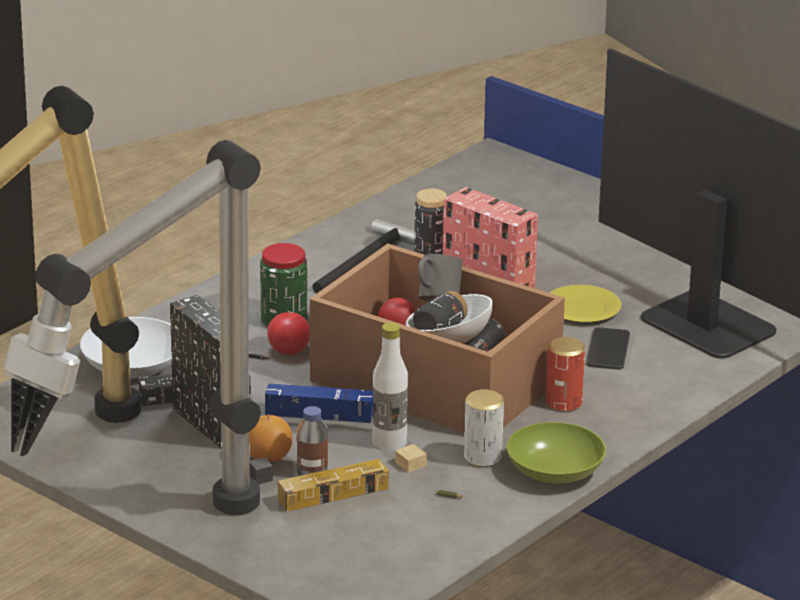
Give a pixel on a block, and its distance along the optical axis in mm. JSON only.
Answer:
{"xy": [261, 470], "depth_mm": 4804}

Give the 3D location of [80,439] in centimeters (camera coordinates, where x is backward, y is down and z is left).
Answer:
(-493.7, 24.5, 56.2)

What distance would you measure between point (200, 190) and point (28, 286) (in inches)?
103.62

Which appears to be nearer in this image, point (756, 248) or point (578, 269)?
point (756, 248)

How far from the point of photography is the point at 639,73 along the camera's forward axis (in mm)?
5247

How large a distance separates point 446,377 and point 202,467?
0.459 meters

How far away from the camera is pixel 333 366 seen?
508.2 centimetres

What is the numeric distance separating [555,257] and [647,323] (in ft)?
1.034

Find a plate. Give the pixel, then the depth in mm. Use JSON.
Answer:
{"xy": [588, 302], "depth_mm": 5396}

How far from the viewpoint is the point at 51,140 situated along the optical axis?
467.5 cm

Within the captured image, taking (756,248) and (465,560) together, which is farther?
(756,248)

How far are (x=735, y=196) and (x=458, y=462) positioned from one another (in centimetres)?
75.0

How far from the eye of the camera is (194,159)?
25.751 ft

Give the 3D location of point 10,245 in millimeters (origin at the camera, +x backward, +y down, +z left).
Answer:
(-6871, -133, 953)

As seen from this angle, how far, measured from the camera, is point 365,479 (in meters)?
4.777

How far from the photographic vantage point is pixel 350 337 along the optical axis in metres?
5.031

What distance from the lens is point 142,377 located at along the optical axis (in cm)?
505.8

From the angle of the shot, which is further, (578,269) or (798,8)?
(798,8)

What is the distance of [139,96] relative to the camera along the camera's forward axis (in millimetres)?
7888
